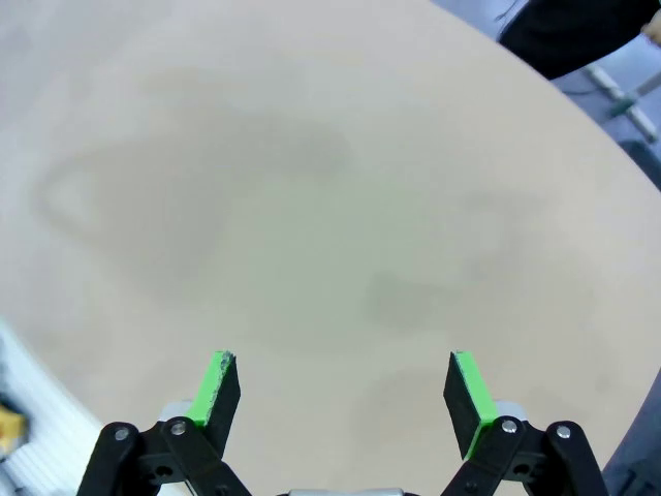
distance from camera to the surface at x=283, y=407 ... 32 cm
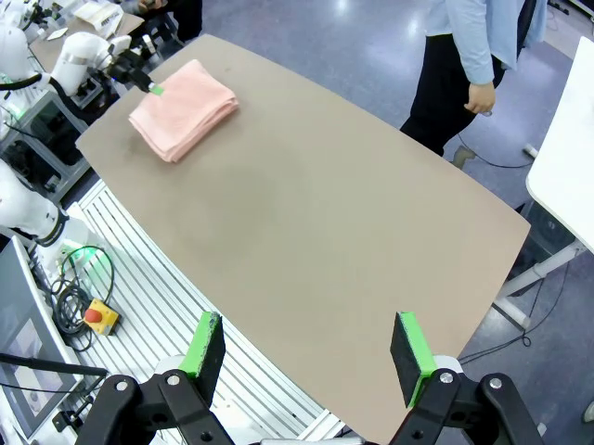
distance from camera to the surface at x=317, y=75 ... 211 cm
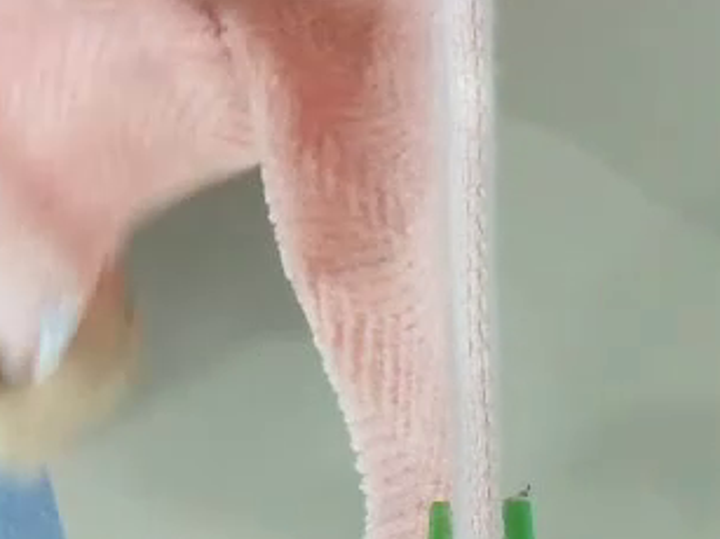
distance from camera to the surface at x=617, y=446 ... 47 cm
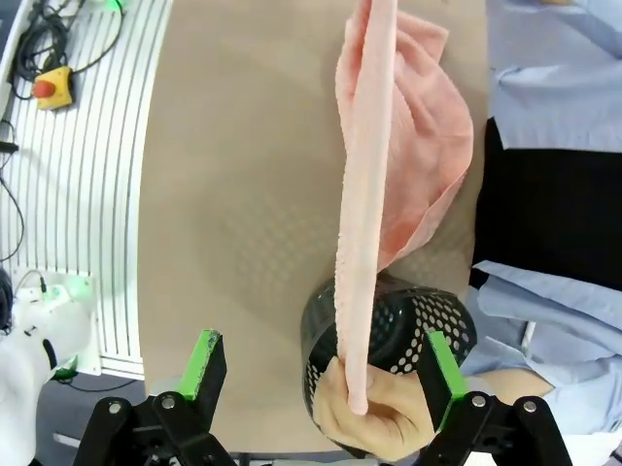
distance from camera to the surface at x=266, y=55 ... 51 cm
